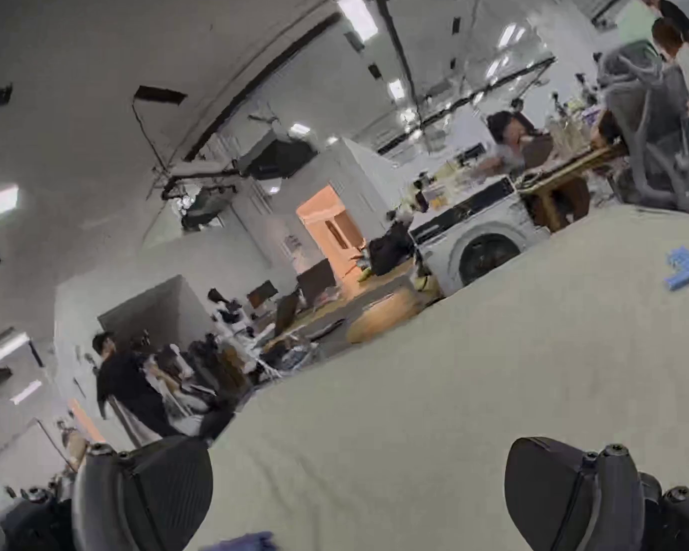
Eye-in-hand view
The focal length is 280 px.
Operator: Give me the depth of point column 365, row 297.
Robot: 1375 millimeters, roughly.
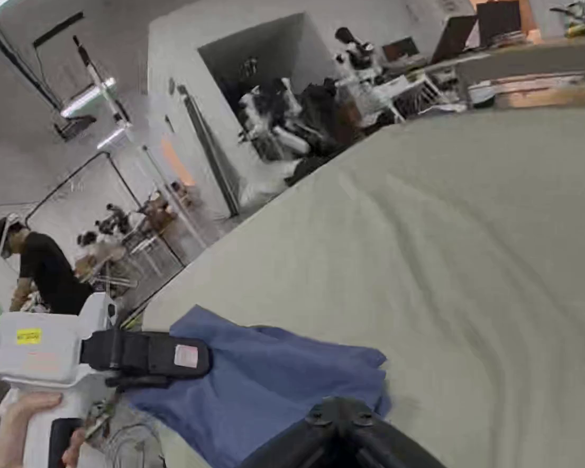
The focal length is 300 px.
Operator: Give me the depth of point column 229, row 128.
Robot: 3920 millimeters, roughly.
